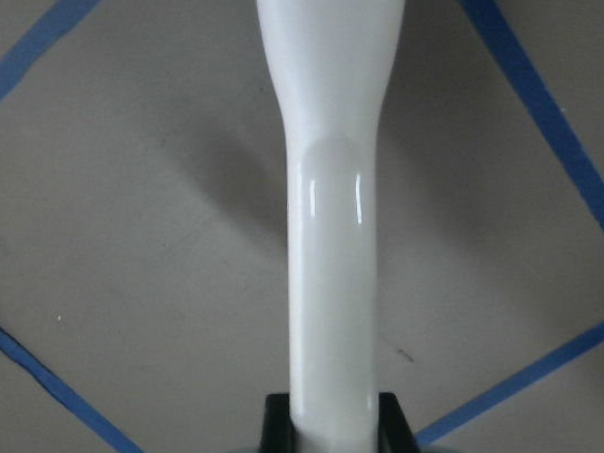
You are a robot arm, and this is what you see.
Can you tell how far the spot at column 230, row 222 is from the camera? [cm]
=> 21 cm
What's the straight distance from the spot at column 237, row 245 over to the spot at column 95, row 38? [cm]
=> 9 cm
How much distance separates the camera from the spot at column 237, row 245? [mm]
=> 214 mm
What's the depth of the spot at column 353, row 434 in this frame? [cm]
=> 13 cm
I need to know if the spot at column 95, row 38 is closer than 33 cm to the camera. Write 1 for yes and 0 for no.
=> 1
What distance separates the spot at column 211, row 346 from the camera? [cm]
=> 23 cm
